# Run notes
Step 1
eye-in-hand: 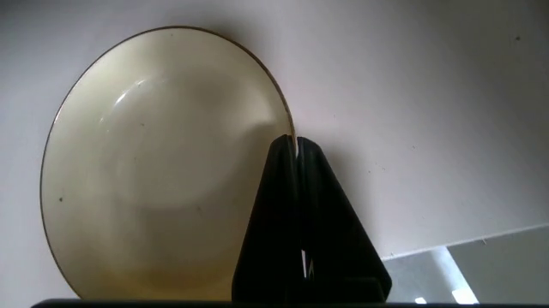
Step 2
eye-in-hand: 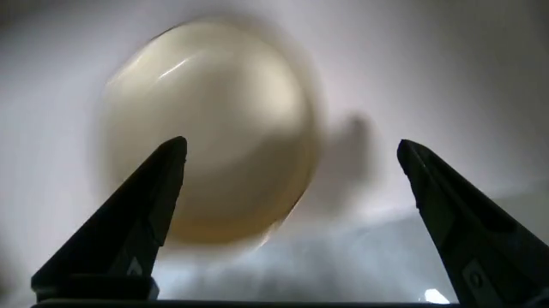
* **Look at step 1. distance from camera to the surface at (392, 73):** 16.4 centimeters
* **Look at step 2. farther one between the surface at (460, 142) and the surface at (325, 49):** the surface at (325, 49)
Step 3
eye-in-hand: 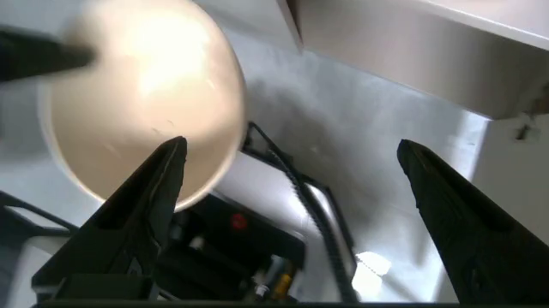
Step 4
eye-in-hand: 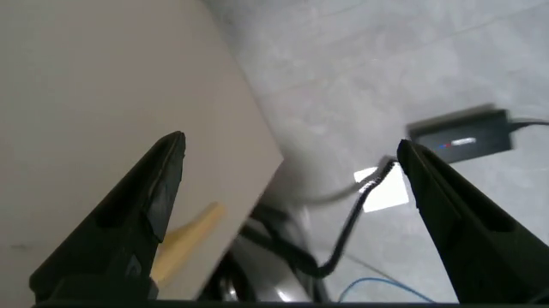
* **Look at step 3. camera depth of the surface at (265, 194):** 49.9 centimeters
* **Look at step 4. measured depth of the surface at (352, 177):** 75.2 centimeters
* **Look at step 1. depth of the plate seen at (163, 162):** 18.0 centimeters
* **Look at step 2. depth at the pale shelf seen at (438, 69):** 16.9 centimeters
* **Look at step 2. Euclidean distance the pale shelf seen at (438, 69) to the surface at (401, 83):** 2.2 centimeters
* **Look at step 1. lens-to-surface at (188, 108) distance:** 17.6 centimeters
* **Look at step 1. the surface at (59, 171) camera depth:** 16.5 centimeters
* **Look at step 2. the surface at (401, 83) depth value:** 17.3 centimeters
